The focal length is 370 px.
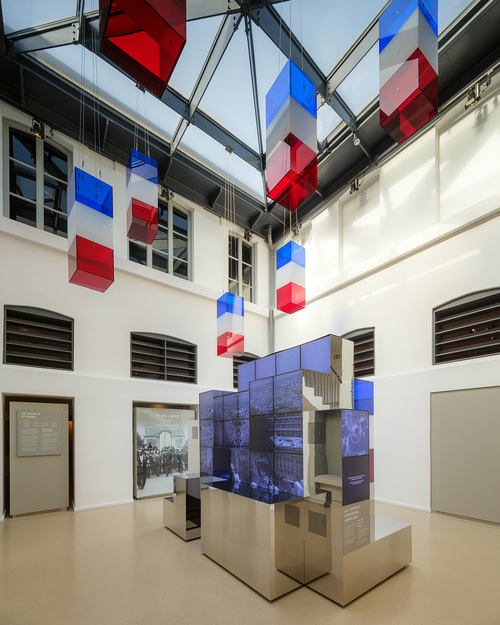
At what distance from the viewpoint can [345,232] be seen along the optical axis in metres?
11.8

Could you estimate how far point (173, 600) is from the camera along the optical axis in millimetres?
4121

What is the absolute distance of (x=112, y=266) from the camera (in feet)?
19.6

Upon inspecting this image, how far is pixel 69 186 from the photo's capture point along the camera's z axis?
5.91 meters

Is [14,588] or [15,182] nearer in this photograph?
[14,588]

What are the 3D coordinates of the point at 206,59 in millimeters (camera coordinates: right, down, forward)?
(-938, -5433, 7961)

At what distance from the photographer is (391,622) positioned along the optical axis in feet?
12.1

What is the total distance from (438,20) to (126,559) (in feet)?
36.7

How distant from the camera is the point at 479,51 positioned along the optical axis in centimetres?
795

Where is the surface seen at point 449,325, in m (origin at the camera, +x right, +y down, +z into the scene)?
(4.52, 0.29, 8.44)

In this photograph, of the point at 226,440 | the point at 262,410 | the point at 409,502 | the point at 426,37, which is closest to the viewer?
the point at 426,37

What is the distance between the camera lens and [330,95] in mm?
8641

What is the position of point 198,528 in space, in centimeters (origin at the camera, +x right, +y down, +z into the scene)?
(-87, 365, 628)

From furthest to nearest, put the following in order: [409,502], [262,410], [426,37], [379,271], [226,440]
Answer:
1. [379,271]
2. [409,502]
3. [226,440]
4. [262,410]
5. [426,37]

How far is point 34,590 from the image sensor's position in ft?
14.6

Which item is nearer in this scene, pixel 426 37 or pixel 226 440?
pixel 426 37

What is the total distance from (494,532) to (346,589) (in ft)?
13.9

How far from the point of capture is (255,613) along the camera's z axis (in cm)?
385

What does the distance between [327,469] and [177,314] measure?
7754mm

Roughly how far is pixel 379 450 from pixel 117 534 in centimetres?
617

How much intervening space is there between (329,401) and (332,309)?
272 inches

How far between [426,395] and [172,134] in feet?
30.4

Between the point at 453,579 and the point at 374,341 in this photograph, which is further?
the point at 374,341
